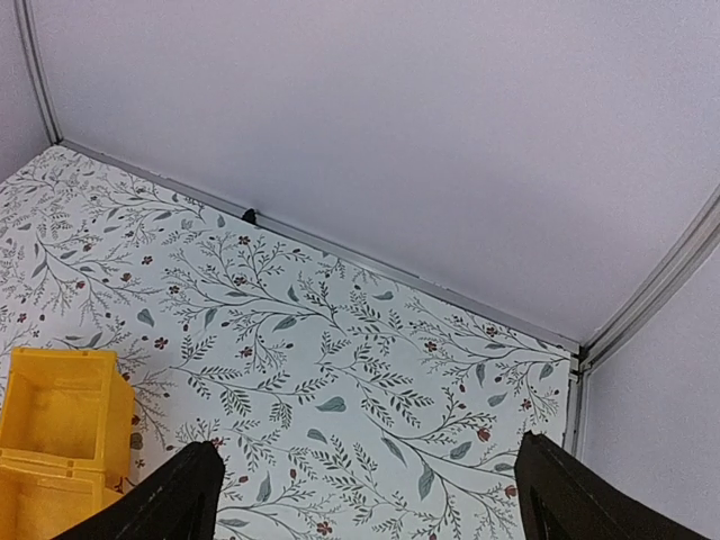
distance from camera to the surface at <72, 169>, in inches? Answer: about 23.8 in
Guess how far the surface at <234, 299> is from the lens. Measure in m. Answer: about 0.469 m
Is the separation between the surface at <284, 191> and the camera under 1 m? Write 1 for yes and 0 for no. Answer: 1
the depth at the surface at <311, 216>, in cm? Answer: about 56.3 cm
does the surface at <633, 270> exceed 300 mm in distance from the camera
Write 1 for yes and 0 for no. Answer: 1
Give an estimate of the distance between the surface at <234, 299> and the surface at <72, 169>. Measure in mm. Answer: about 504 mm
